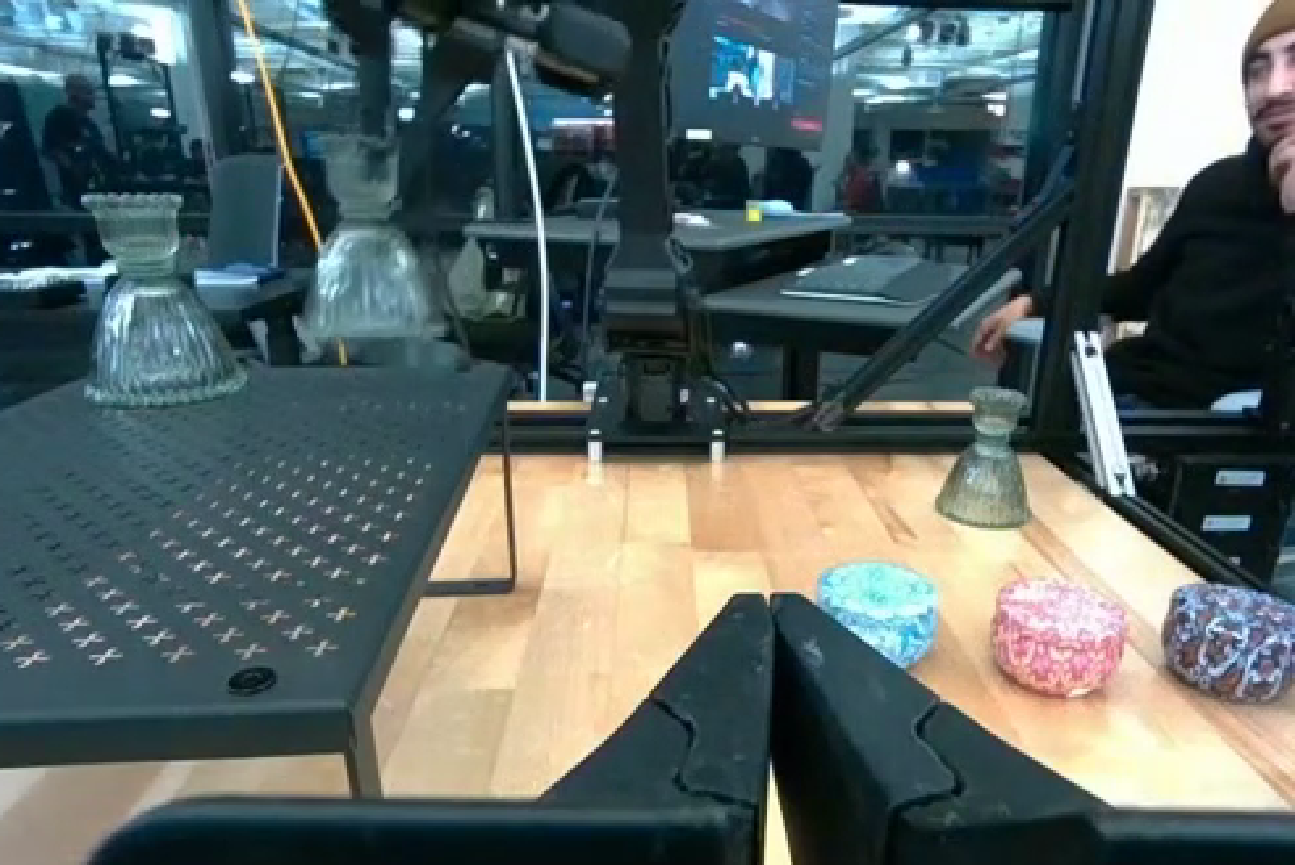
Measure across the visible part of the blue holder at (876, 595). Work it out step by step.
True size ≈ 6.1 cm
Edges: (838, 566), (932, 637)
Size in pixels = √((932 − 838)² + (637 − 566)²) = 118 px
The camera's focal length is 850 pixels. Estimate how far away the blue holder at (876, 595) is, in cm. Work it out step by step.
Depth = focal length × true size / size in pixels = 850 × 6.1 / 118 = 43.9 cm
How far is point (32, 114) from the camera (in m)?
3.06
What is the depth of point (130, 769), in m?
0.36
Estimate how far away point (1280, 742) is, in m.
0.39
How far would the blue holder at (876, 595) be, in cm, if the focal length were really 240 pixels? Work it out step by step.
Depth = focal length × true size / size in pixels = 240 × 6.1 / 118 = 12.4 cm
